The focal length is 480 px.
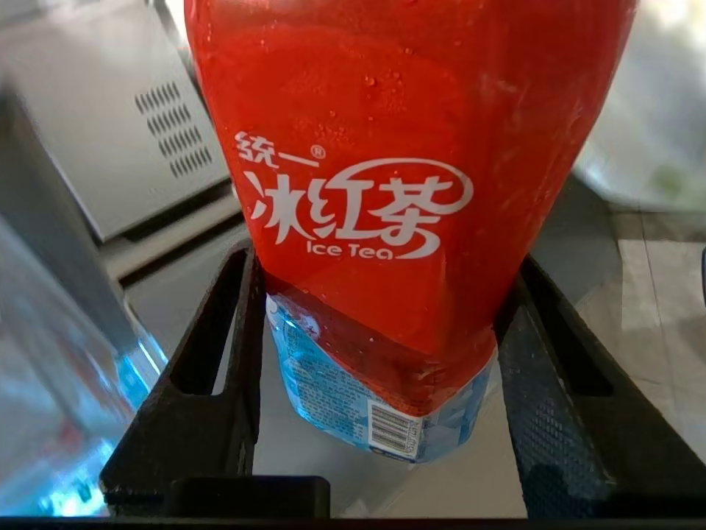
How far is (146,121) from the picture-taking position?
83.0 centimetres

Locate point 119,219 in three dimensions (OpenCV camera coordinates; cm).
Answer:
(-40.6, -7.8, 82.4)

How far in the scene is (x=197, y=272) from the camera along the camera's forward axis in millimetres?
792

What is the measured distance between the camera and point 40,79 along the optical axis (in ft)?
2.427

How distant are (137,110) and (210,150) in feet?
0.460

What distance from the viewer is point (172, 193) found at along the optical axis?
86.9cm

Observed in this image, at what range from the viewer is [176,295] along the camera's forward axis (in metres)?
0.770

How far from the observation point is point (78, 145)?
77.7cm

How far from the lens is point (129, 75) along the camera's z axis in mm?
808

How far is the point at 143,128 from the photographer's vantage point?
83.0 centimetres

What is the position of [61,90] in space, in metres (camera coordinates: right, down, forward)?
(-0.468, -0.279, 0.755)

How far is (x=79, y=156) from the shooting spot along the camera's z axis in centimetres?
78.0

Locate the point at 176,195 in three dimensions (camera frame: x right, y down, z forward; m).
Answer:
(-0.323, -0.127, 0.874)
